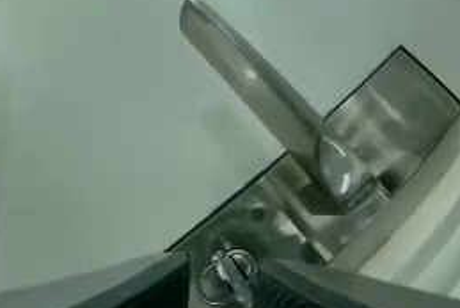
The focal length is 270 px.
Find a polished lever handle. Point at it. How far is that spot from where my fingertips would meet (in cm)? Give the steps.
Where the fingertips would meet: at (217, 252), depth ≈ 10.7 cm
Polished lever handle: at (288, 116), depth ≈ 11.5 cm
Ahead = object depth − fingertip depth = 11.5 − 10.7 = 0.8 cm
Right of the fingertips ≈ 3.1 cm
Down from the fingertips ≈ -5.7 cm
Total distance = √(ahead² + right² + down²) = √(0.8² + 3.1² + (-5.7)²) = 6.5 cm
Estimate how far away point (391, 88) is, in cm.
18.1
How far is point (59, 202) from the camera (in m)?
0.184
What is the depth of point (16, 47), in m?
0.245
